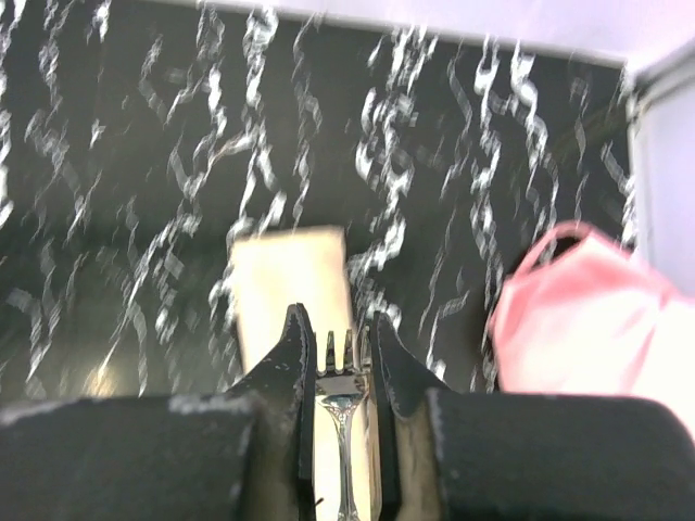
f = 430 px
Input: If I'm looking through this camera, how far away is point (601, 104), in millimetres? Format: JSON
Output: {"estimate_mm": 434}
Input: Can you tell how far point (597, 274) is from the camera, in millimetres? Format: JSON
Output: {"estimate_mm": 369}
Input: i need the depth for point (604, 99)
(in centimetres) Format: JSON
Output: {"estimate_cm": 43.6}
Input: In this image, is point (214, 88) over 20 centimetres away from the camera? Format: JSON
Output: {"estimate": true}
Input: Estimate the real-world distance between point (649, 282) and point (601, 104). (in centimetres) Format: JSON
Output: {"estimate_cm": 20.4}
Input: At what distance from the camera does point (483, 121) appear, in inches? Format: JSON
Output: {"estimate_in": 16.1}
